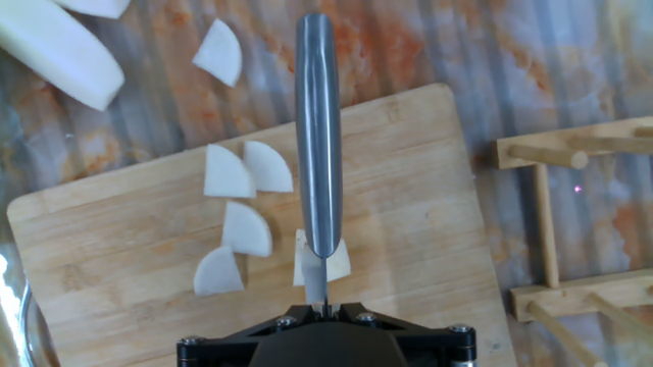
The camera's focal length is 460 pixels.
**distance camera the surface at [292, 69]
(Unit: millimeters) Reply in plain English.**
From the lens, the surface at [292, 69] is about 341 millimeters away.

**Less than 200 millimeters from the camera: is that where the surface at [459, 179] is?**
no

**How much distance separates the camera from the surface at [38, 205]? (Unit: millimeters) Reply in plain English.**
In this image, the depth of the surface at [38, 205] is roughly 341 millimeters.

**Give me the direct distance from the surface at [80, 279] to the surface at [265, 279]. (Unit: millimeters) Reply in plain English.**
The surface at [80, 279] and the surface at [265, 279] sit about 139 millimeters from each other.

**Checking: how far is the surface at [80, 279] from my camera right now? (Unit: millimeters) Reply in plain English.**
The surface at [80, 279] appears at a camera distance of 345 millimeters.

